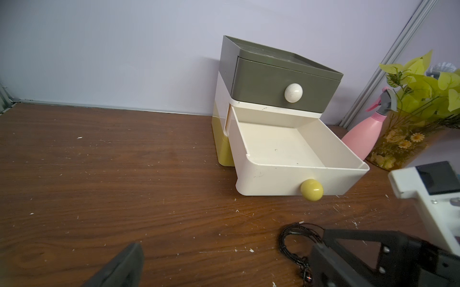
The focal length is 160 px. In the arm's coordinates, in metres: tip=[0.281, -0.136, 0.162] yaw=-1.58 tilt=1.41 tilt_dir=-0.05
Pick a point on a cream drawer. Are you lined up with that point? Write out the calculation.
Cream drawer: pixel (286, 150)
Where the gripper would land if it went straight down: below the picture
Offset right in the picture: about 0.131 m
Offset up in the picture: about 0.222 m
Picture right, in the arm's axes = (cos(yaw), sin(yaw)) = (cos(-1.58), sin(-1.58)) = (-0.009, -1.000)
Picture up, in the arm's axes = (-sin(yaw), cos(yaw)) = (1.000, -0.009)
Move = offset right * picture right + offset up * picture up = 0.131 * (-0.009, -1.000) + 0.222 * (1.000, -0.009) = (0.221, -0.133) m
Target = tip + move = (0.281, -0.136) + (0.221, -0.133) = (0.502, -0.269) m
Length of the move = sqrt(0.221^2 + (-0.133)^2) = 0.258 m
Lined up (within 0.02 m)? 0.258 >= 0.02, so no
